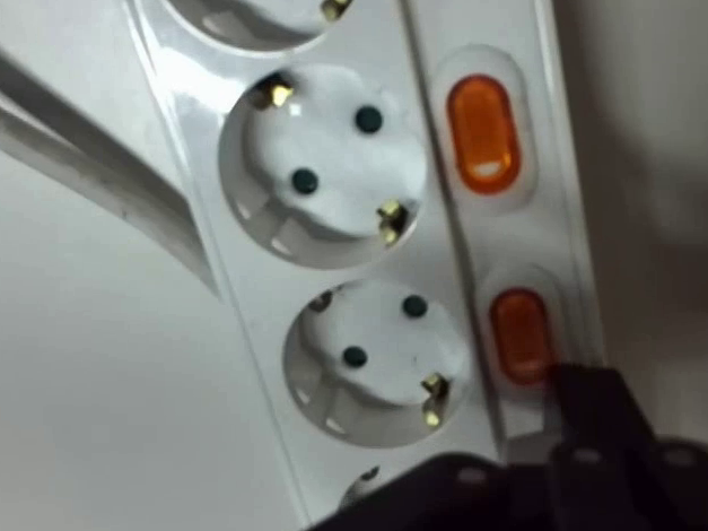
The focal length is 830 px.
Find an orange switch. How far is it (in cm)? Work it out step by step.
Location: (523, 338)
Endpoints: (494, 343), (550, 333)
Size in pixels = √((550 − 494)² + (343 − 333)²) = 57 px
Real size ≈ 1.2 cm
Depth = focal length × real size ÷ size in pixels = 830 × 1.2 ÷ 57 = 17.5 cm
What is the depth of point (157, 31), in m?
0.147
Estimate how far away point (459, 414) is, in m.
0.177
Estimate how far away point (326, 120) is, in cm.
16.1
